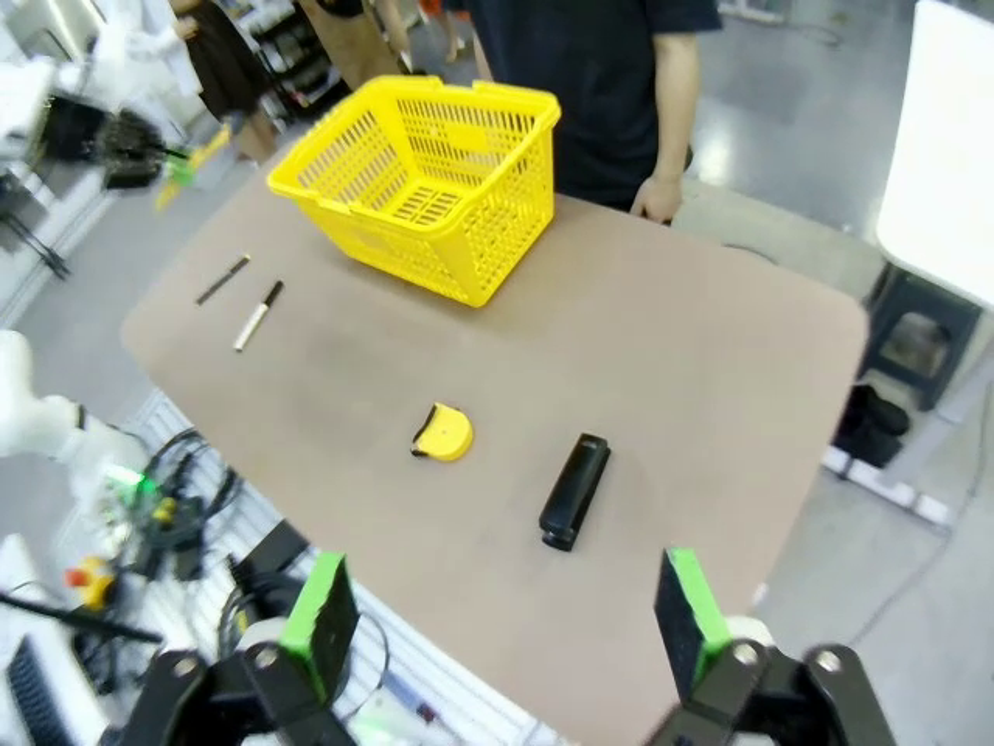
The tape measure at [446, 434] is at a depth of 63 cm.
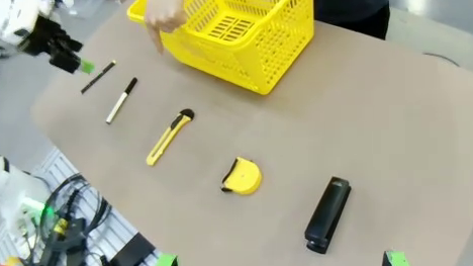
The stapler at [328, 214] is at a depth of 54 cm.
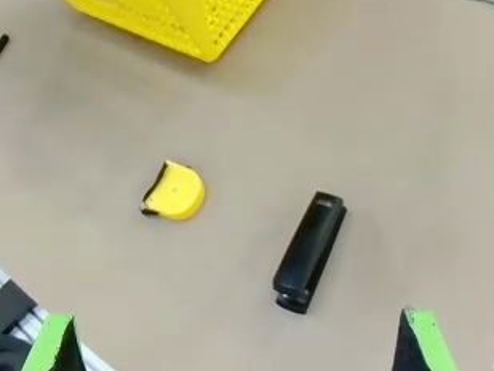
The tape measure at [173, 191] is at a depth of 63 cm.
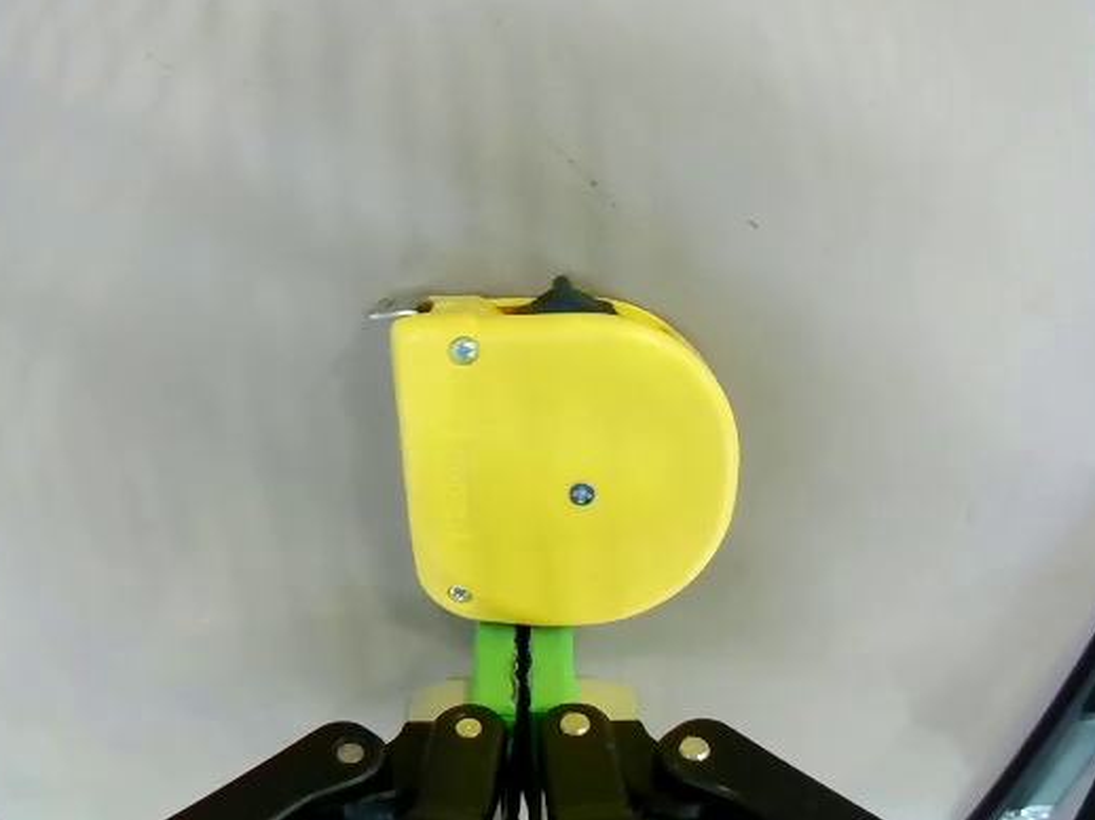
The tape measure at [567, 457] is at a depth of 11 cm.
